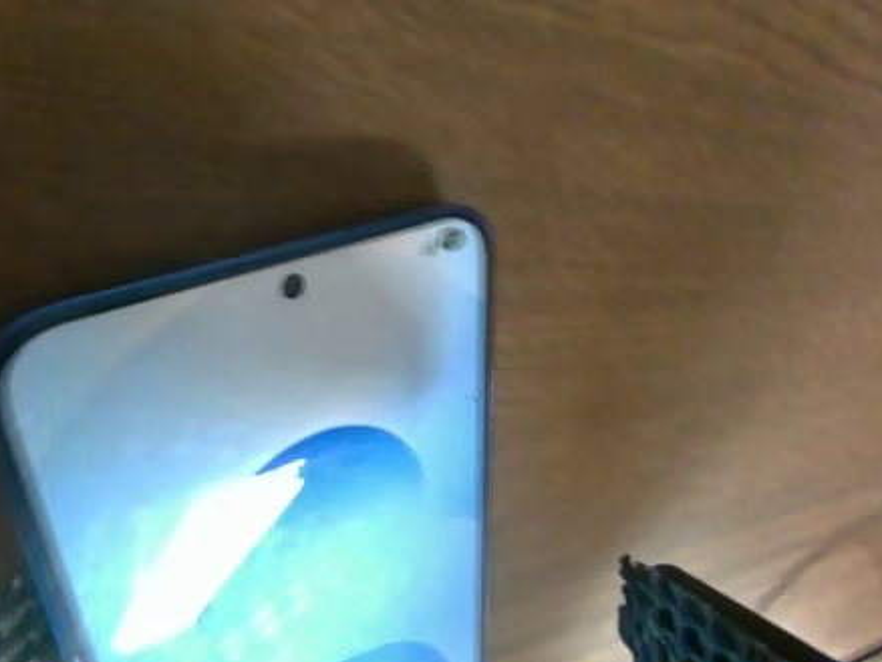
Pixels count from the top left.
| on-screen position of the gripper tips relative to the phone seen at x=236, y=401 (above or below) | below |
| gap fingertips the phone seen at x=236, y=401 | 35 millimetres |
